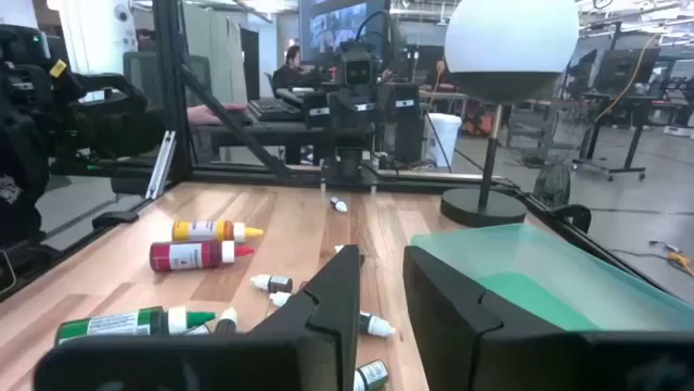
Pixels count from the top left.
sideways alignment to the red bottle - Left by 191 millimetres.
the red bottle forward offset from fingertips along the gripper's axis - 281 millimetres.
